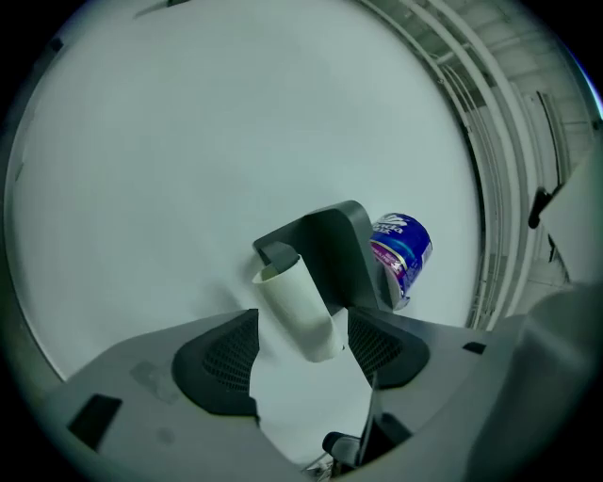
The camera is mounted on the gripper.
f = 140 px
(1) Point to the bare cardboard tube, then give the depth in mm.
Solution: (299, 315), 92 mm
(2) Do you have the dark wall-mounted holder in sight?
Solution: yep
